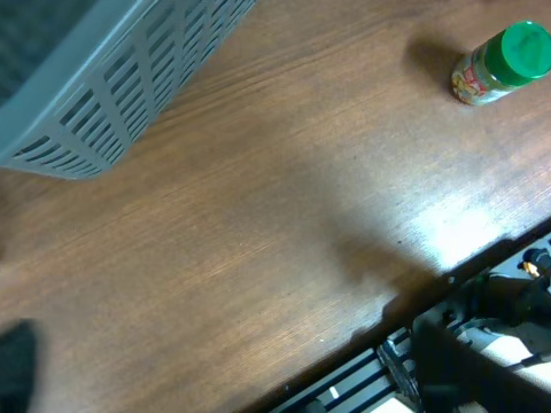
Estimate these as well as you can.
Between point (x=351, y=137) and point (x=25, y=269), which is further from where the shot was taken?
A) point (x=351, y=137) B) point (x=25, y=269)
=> A)
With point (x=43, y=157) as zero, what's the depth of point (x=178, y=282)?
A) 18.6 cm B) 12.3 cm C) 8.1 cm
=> A)
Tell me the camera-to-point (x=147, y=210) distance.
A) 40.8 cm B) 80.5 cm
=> A)
